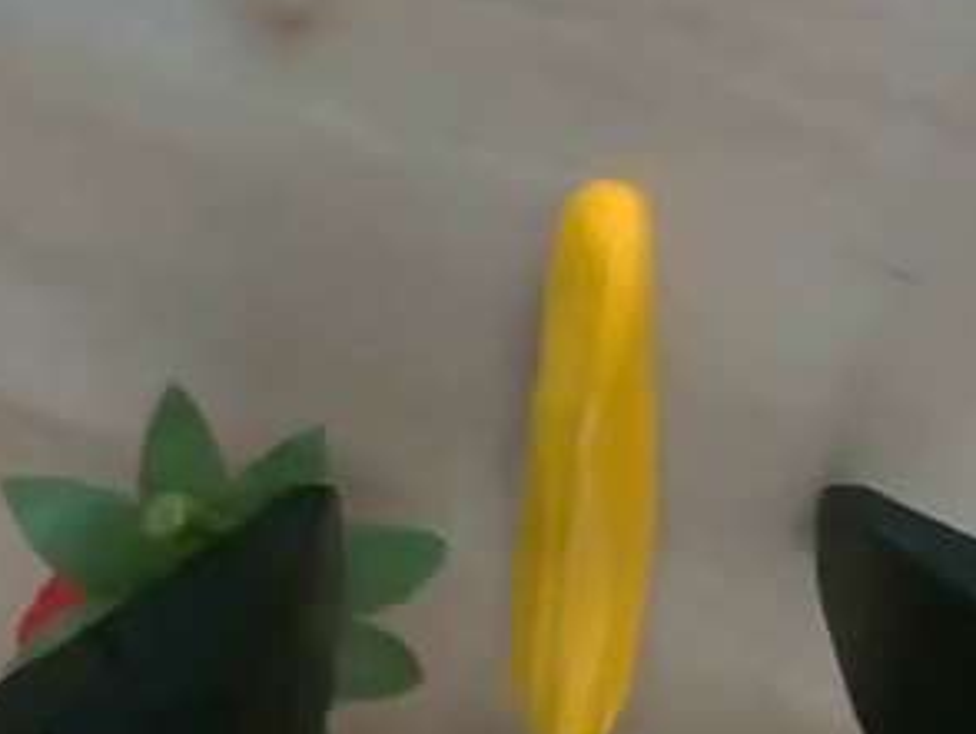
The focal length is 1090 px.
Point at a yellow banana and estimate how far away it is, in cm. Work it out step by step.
Position in the image: (595, 390)
Opposite edges: (529, 473), (655, 483)
Size in pixels = √((655 − 529)² + (483 − 473)²) = 126 px
Real size ≈ 1.2 cm
Depth = focal length × real size / size in pixels = 1090 × 1.2 / 126 = 10.4 cm
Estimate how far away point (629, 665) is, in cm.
11.7
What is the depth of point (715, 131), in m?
0.095
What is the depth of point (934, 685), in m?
0.085
